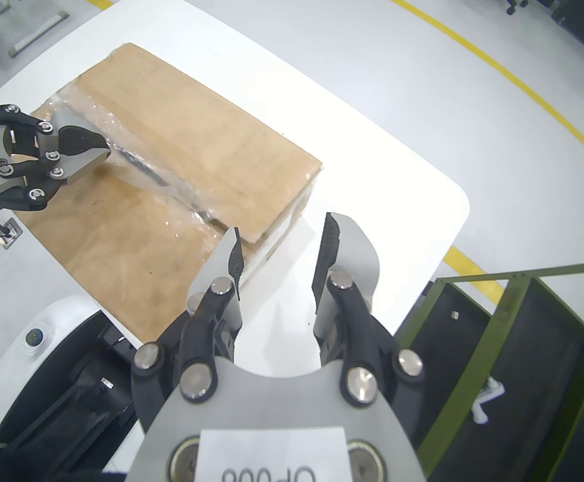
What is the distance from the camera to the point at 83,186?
218mm

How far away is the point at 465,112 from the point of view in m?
1.21

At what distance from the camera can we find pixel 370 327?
0.234 ft

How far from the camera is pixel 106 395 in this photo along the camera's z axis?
60.9 cm

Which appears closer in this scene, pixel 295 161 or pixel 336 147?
pixel 295 161

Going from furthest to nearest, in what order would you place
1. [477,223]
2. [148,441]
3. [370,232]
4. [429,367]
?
1. [477,223]
2. [429,367]
3. [370,232]
4. [148,441]

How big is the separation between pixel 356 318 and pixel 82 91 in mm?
372

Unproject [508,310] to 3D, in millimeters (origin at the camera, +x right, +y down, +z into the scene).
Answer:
(597, 200, 521)

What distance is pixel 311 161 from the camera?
0.766ft

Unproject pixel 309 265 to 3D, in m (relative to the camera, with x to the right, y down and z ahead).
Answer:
(0.044, 0.055, 0.370)

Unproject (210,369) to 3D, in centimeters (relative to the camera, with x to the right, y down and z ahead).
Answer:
(-1.9, 3.7, 5.8)

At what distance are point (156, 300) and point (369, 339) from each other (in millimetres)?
192

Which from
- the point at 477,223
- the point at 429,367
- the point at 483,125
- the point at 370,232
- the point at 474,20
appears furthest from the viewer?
the point at 474,20

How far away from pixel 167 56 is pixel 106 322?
0.77m

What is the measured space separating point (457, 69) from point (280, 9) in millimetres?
1225

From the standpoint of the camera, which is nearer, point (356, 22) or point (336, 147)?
point (336, 147)

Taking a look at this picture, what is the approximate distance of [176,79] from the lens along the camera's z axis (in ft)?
0.84

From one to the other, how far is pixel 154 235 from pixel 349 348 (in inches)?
8.06

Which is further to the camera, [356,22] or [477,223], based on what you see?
[356,22]

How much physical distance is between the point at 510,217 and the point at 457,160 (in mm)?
416

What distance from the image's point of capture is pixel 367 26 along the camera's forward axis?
4.389ft

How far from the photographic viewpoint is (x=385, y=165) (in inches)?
16.44

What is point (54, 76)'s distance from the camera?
451 mm
